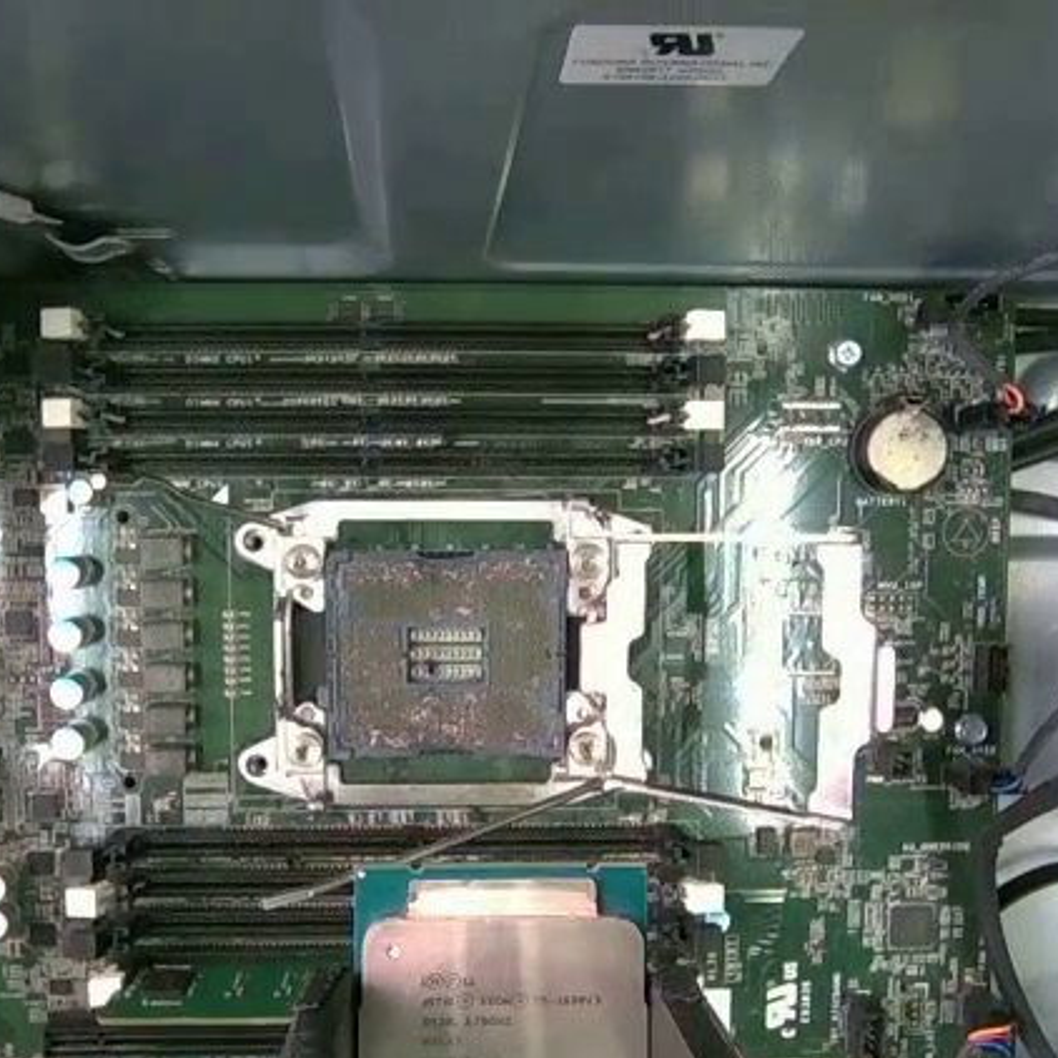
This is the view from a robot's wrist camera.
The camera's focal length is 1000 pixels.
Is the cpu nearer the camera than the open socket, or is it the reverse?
the cpu
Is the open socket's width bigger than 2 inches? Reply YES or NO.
YES
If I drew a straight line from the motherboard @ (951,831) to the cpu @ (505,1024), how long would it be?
6.5 inches
